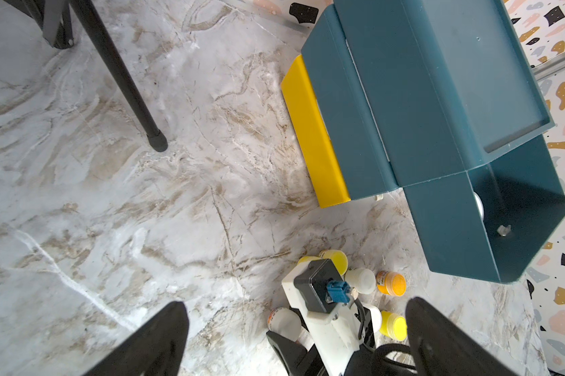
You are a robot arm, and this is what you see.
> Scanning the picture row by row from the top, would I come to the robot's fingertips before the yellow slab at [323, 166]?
No.
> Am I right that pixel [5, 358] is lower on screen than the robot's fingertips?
Yes.
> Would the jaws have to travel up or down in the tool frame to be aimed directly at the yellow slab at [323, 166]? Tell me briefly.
The gripper should go down.
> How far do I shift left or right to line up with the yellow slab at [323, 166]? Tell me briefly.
It's 0.039 meters to the right.
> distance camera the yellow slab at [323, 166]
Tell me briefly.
Close to 0.321 meters.
